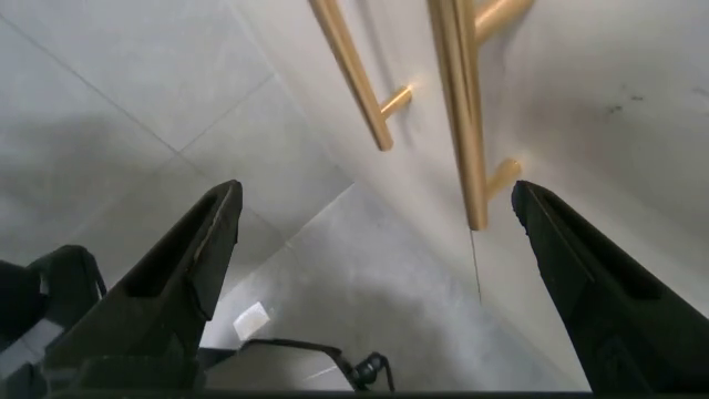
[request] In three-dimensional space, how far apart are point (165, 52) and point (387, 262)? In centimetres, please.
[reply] Roughly 56.2 cm in a straight line.
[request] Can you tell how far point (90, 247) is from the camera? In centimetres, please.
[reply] About 61.9 cm from the camera.
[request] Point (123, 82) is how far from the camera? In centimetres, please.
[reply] Depth: 48.0 cm.
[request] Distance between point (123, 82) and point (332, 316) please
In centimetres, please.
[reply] Roughly 58.0 cm in a straight line.
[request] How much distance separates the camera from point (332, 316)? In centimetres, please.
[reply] It's about 79.0 cm away.
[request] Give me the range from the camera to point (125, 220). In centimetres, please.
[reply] I'd estimate 62.0 cm.
